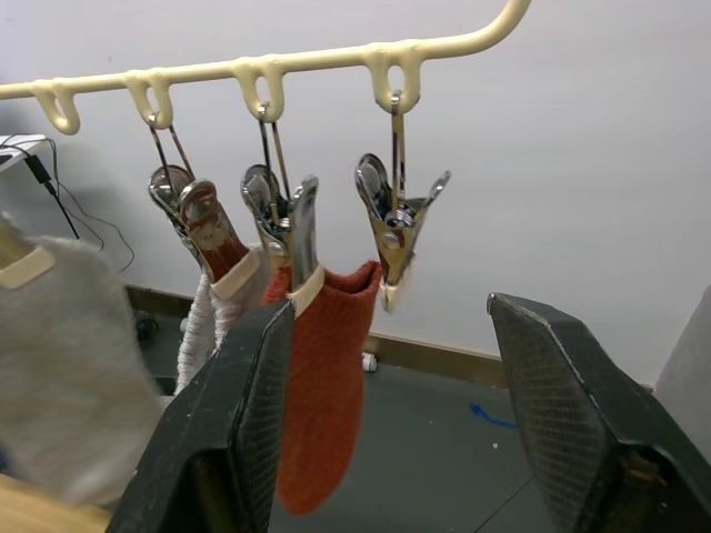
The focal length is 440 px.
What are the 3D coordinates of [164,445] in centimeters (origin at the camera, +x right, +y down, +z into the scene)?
(-2.7, 2.6, 6.1)

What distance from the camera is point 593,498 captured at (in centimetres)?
6.3

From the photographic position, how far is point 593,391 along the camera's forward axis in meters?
0.065

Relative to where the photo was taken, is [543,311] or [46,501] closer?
[543,311]

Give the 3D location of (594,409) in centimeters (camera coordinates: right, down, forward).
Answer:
(3.5, 2.1, 6.4)

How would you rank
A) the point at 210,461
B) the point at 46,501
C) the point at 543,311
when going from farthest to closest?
1. the point at 46,501
2. the point at 543,311
3. the point at 210,461

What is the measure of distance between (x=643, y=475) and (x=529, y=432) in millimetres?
24

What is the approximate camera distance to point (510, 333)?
0.093 metres

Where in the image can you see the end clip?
(394, 228)

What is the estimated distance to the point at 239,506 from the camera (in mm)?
64

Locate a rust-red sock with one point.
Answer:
(323, 379)

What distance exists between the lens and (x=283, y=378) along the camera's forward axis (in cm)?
8.6

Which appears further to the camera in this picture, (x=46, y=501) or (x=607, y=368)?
(x=46, y=501)

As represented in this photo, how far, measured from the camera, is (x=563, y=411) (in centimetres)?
7.0

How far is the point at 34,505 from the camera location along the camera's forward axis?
11.19 inches

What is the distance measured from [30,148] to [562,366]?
1106 mm

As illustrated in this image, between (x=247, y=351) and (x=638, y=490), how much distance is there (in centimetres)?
6.2

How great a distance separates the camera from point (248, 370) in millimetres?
70
